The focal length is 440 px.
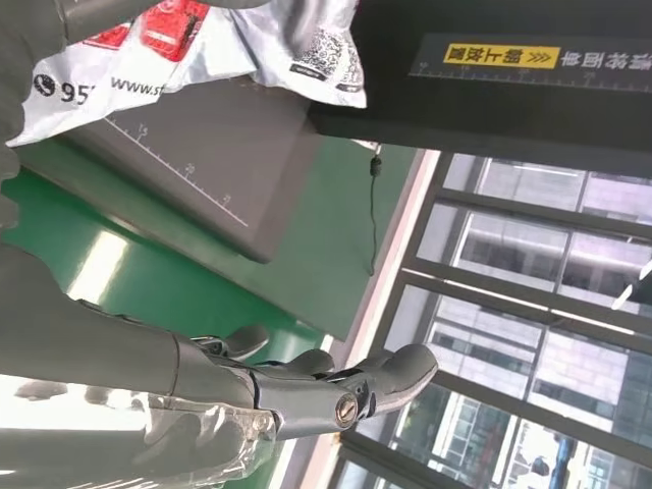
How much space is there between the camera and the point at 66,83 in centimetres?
22.7

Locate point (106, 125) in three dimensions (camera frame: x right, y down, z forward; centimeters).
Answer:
(-13.0, -7.0, 25.7)

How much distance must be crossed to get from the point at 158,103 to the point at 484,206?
329.5 centimetres

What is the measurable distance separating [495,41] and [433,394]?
9.340 feet

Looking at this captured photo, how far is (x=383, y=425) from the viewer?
2.909 m

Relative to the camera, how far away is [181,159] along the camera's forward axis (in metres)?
0.311

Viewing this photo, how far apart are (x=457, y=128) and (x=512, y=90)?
5.2cm

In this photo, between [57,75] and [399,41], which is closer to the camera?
[57,75]

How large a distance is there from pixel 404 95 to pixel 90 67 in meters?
0.261

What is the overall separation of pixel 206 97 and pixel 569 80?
0.917 ft

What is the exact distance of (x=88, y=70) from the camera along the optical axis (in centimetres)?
23.1

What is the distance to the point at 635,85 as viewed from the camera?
0.326 metres

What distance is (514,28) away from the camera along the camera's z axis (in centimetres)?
38.0

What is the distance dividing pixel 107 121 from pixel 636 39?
0.384 m

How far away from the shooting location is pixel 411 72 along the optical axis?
0.403m

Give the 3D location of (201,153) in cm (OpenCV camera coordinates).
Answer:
(-9.3, -6.8, 32.6)

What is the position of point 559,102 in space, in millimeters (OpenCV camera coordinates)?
(181, -110, 343)

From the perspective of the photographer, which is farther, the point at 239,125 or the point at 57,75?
the point at 239,125

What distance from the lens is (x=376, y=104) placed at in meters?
0.407

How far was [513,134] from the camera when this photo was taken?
1.149ft
